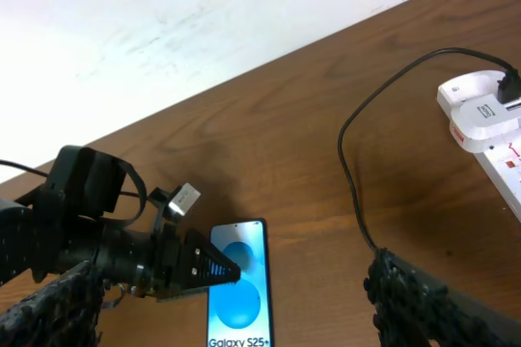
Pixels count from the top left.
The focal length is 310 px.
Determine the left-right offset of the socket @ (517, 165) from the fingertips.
Right by 277 millimeters.
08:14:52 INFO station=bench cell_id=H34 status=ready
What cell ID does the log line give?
H34
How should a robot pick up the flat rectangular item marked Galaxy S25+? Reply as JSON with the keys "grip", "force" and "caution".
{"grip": "hold it by its two long edges", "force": "gentle but firm", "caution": "avoid pressing on the front face or dropping it"}
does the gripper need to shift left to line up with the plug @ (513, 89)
No.
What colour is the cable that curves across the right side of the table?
The cable is black.
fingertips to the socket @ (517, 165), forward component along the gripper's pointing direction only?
Roughly 202 millimeters.
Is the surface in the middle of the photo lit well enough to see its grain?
Yes, the lighting is bright enough to show the wood grain there.
